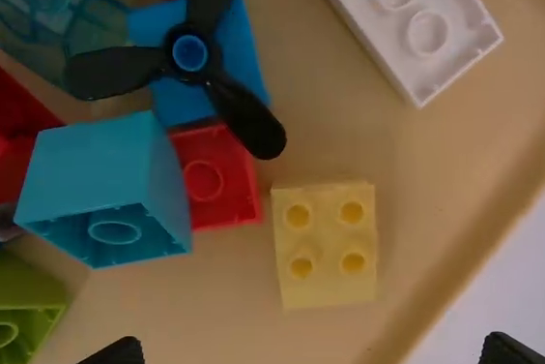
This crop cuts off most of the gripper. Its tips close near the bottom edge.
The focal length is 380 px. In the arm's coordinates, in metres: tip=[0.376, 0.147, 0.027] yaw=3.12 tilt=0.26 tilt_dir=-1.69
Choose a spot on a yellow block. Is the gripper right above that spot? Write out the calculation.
Yellow block: at (327, 245)
Going straight down, the gripper lands at: (310, 300)
Offset right in the image ≈ 0.006 m
Offset up in the image ≈ 0.020 m
Image right, in the arm's axes = (cos(yaw), sin(yaw)) = (cos(3.12), sin(3.12)) = (-1.000, 0.022)
Image up, in the arm's axes = (-sin(yaw), cos(yaw)) = (-0.022, -1.000)
Move = offset right × image right + offset up × image up = 0.006 × (-1.000, 0.022) + 0.020 × (-0.022, -1.000) = (-0.006, -0.020) m
Target = tip + move = (0.376, 0.147) + (-0.006, -0.020) = (0.370, 0.127) m
Length of the move = √((-0.006)² + (-0.020)²) = 0.021 m
Lined up (within 0.02 m)? 0.021 ≥ 0.02, so no
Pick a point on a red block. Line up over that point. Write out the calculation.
Red block: at (214, 174)
Going straight down, the gripper lands at: (310, 300)
Offset right in the image ≈ -0.031 m
Offset up in the image ≈ 0.043 m
Image right, in the arm's axes = (cos(yaw), sin(yaw)) = (cos(3.12), sin(3.12)) = (-1.000, 0.022)
Image up, in the arm's axes = (-sin(yaw), cos(yaw)) = (-0.022, -1.000)
Move = offset right × image right + offset up × image up = -0.031 × (-1.000, 0.022) + 0.043 × (-0.022, -1.000) = (0.030, -0.044) m
Target = tip + move = (0.376, 0.147) + (0.030, -0.044) = (0.406, 0.103) m
Length of the move = √(0.030² + (-0.044)²) = 0.053 m
Lined up to begin with (within 0.02 m)? 0.053 ≥ 0.02, so no
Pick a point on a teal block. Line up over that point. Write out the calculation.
Teal block: at (105, 186)
Going straight down, the gripper lands at: (310, 300)
Offset right in the image ≈ -0.052 m
Offset up in the image ≈ 0.043 m
Image right, in the arm's axes = (cos(yaw), sin(yaw)) = (cos(3.12), sin(3.12)) = (-1.000, 0.022)
Image up, in the arm's axes = (-sin(yaw), cos(yaw)) = (-0.022, -1.000)
Move = offset right × image right + offset up × image up = -0.052 × (-1.000, 0.022) + 0.043 × (-0.022, -1.000) = (0.051, -0.044) m
Target = tip + move = (0.376, 0.147) + (0.051, -0.044) = (0.427, 0.103) m
Length of the move = √(0.051² + (-0.044)²) = 0.067 m
Lined up to begin with (within 0.02 m)? 0.067 ≥ 0.02, so no
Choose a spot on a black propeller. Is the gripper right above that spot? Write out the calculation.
Black propeller: at (231, 101)
Going straight down, the gripper lands at: (310, 300)
Offset right in the image ≈ -0.021 m
Offset up in the image ≈ 0.065 m
Image right, in the arm's axes = (cos(yaw), sin(yaw)) = (cos(3.12), sin(3.12)) = (-1.000, 0.022)
Image up, in the arm's axes = (-sin(yaw), cos(yaw)) = (-0.022, -1.000)
Move = offset right × image right + offset up × image up = -0.021 × (-1.000, 0.022) + 0.065 × (-0.022, -1.000) = (0.020, -0.065) m
Target = tip + move = (0.376, 0.147) + (0.020, -0.065) = (0.396, 0.082) m
Length of the move = √(0.020² + (-0.065)²) = 0.068 m
Lined up (within 0.02 m)? 0.068 ≥ 0.02, so no
